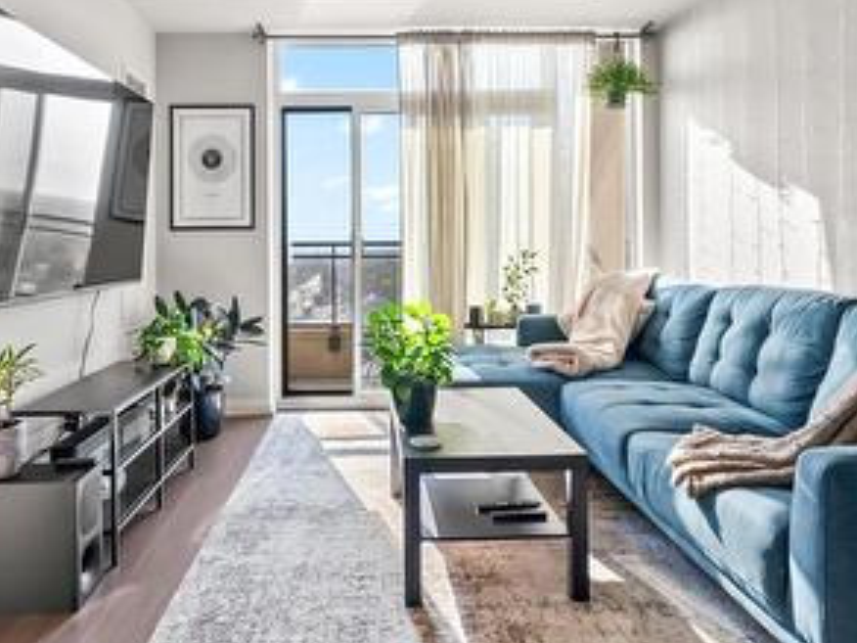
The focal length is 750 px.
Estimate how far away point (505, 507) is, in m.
2.48
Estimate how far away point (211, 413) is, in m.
4.23
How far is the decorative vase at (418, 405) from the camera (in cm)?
250.2
